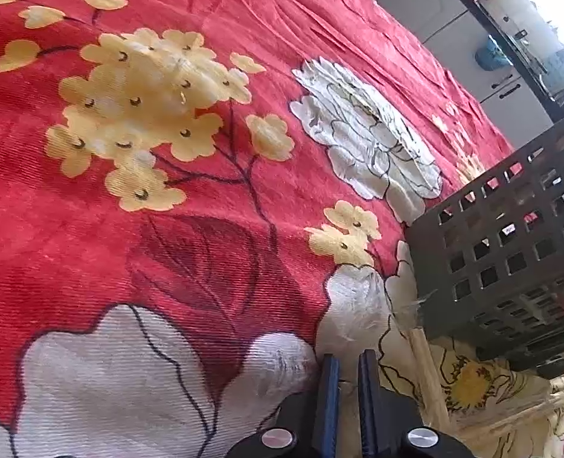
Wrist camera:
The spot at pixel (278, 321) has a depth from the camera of 10.5 centimeters.
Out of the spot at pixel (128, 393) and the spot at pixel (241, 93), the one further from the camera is the spot at pixel (241, 93).
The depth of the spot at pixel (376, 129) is 20.1 centimeters.
